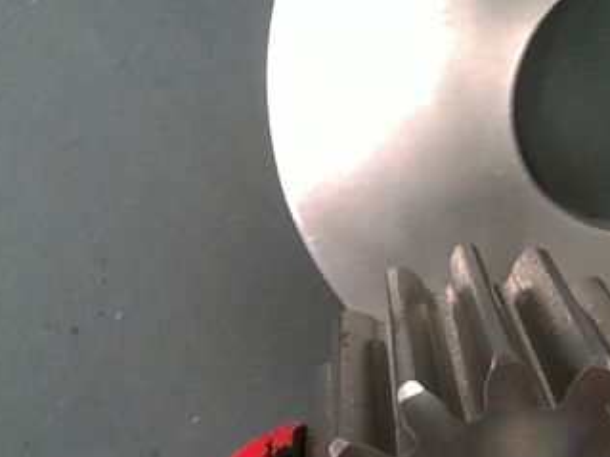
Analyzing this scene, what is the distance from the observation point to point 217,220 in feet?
0.486

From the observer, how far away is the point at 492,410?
0.072 meters

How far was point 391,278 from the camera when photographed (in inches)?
3.65

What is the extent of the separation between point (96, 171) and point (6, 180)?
1.7 centimetres

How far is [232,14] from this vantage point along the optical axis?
135mm

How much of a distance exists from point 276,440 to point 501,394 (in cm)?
2.9

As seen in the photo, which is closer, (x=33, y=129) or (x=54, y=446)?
(x=33, y=129)

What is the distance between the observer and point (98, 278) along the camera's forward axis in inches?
6.07

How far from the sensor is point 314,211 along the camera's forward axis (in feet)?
0.471

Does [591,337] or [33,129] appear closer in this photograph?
[591,337]

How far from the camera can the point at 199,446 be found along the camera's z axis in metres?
0.168

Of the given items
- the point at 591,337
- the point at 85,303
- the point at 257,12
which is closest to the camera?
the point at 591,337

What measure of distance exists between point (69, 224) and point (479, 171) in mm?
78

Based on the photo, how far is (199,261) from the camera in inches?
5.96

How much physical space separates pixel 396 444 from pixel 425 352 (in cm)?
1.0

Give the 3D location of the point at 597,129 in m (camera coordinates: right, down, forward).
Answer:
(0.055, -0.019, 0.136)

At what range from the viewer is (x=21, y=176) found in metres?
0.148

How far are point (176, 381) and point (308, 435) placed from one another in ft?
0.261

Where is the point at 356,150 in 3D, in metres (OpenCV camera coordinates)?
(0.010, -0.014, 0.138)

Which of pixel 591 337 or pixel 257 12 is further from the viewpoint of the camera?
pixel 257 12

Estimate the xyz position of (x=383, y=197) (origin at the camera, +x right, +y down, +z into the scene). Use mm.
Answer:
(15, -6, 140)

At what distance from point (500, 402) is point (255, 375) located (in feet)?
0.312

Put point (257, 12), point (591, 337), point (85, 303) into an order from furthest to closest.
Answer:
point (85, 303), point (257, 12), point (591, 337)
